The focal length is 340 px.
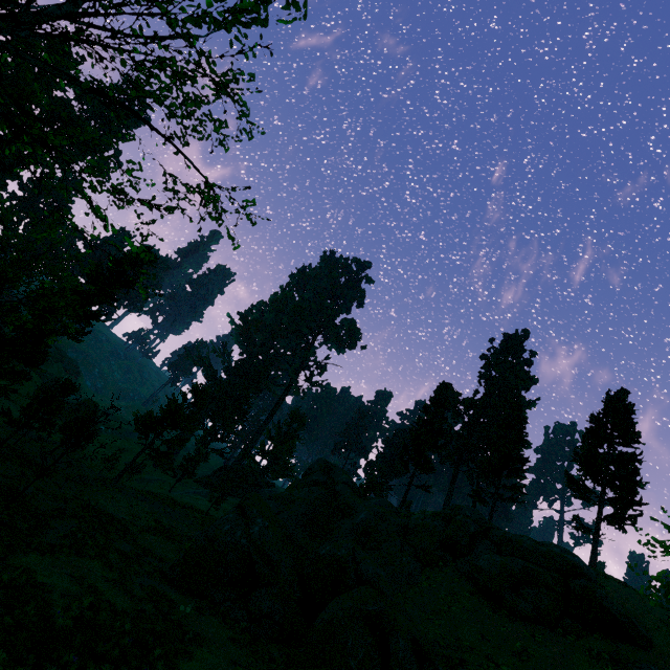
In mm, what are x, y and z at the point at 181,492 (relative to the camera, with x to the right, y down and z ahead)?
(-21546, 22134, 47062)

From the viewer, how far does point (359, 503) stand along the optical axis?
29281 mm

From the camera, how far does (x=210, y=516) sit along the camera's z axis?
3288 centimetres

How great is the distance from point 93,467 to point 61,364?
4597 centimetres

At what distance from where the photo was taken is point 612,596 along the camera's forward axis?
62.0 ft

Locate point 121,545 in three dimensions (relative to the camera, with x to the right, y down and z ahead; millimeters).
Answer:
(-10563, 10459, 16609)

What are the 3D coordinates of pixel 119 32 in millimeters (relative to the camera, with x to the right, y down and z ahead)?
(-6021, -8452, 9375)

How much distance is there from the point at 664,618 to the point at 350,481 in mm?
22655

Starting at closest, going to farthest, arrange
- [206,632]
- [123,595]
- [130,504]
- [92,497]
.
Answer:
[123,595]
[206,632]
[92,497]
[130,504]

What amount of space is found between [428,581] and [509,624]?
17.3ft

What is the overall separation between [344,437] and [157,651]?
7059 centimetres

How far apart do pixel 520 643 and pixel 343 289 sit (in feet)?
216

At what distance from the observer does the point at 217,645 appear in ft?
40.2

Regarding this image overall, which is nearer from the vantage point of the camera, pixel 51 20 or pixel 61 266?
pixel 51 20

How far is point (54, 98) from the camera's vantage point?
57.7 meters

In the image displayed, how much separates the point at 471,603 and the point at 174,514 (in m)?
24.1

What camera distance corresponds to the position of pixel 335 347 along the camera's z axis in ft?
246

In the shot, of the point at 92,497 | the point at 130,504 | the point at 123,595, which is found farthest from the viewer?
the point at 130,504

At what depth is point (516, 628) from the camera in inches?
690

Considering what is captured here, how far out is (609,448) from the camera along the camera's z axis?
1120 inches

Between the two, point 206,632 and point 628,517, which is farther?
point 628,517

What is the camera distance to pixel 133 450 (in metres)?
57.4

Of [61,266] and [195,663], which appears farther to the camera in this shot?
[61,266]
